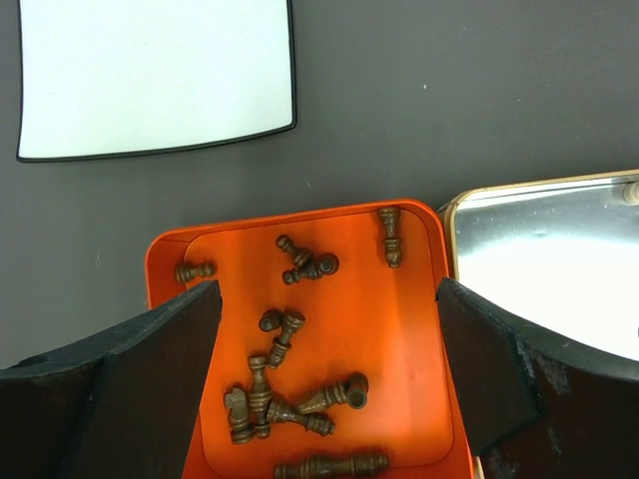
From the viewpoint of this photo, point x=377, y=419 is 27.7 centimeters away.
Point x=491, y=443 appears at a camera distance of 9.8 centimeters.
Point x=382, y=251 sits 28.1 centimeters from the camera.
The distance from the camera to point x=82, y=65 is 29.9 centimeters.
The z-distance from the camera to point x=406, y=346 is 27.7 centimeters.
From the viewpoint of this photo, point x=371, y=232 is 28.2 centimeters away.
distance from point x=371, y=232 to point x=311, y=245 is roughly 4.5 centimeters
